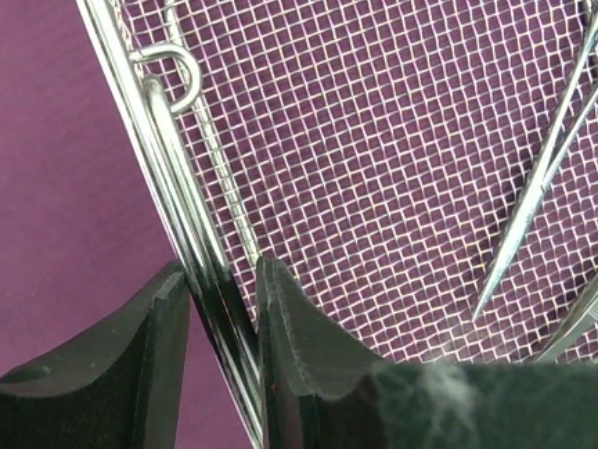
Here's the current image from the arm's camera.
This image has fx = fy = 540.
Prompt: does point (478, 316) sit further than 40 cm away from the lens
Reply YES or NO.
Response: NO

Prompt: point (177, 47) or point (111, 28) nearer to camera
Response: Point (111, 28)

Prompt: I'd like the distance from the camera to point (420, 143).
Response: About 20.9 cm

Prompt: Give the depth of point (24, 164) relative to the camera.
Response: About 17.8 cm

